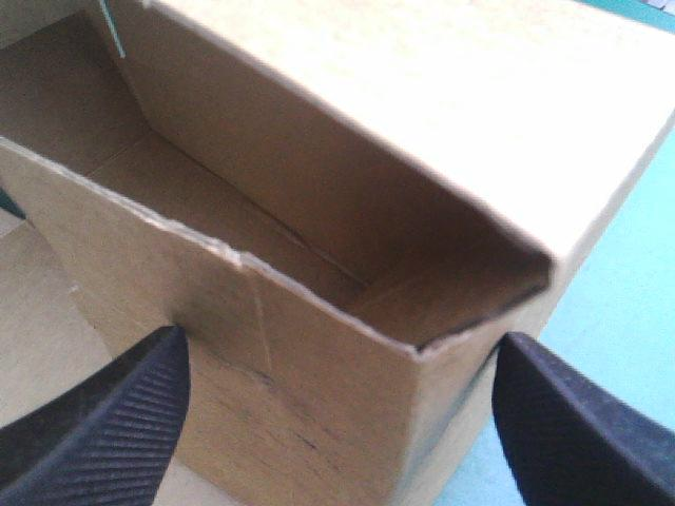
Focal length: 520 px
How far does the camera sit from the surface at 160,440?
10.6 cm.
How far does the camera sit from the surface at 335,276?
27.6 cm.
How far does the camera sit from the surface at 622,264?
29.1 cm.
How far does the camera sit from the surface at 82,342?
27.6 cm.
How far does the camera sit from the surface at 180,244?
9.7 cm.
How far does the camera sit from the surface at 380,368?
8.5 cm.
